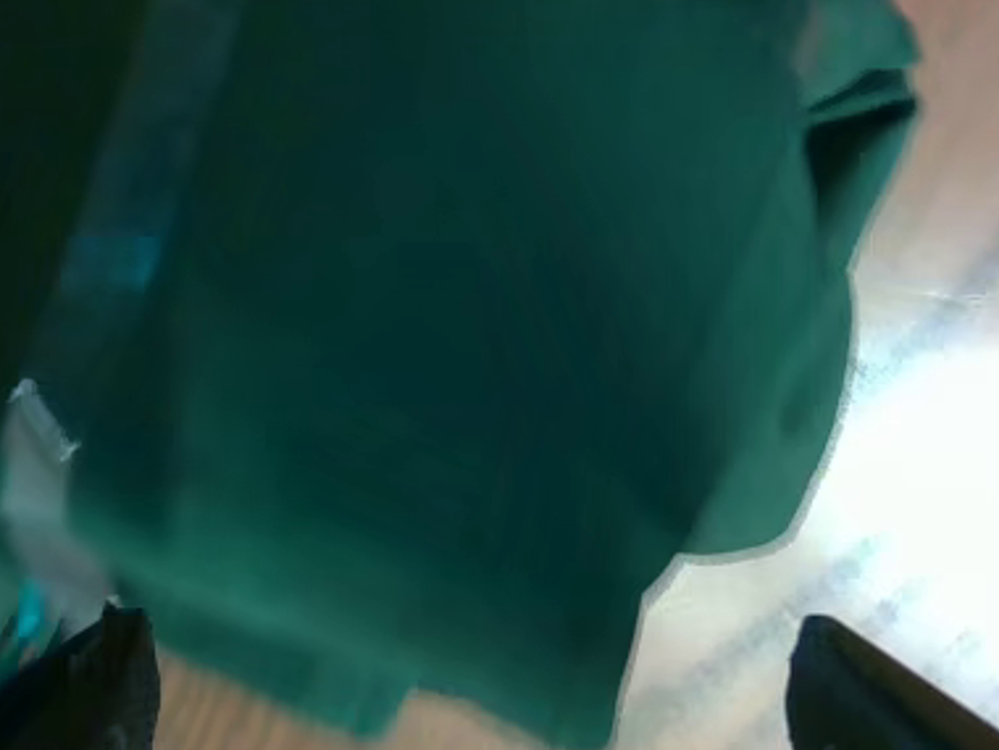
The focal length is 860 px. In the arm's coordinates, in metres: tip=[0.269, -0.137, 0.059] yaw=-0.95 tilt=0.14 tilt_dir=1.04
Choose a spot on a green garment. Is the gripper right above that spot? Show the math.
Green garment: pixel (485, 361)
Going straight down, the gripper lands at: (483, 569)
Gap right in the image ≈ 0.000 m
Gap up in the image ≈ 0.029 m
Image right, in the arm's axes = (cos(yaw), sin(yaw)) = (cos(-0.95), sin(-0.95)) = (0.582, -0.813)
Image up, in the arm's axes = (-sin(yaw), cos(yaw)) = (0.813, 0.582)
Move = gap right × image right + gap up × image up = 0.000 × (0.582, -0.813) + 0.029 × (0.813, 0.582) = (0.024, 0.017) m
Goal = tip + move = (0.269, -0.137) + (0.024, 0.017) = (0.293, -0.120) m
Distance to move = √(0.024² + 0.017²) = 0.029 m
Lined up (within 0.02 m)? 0.029 ≥ 0.02, so no
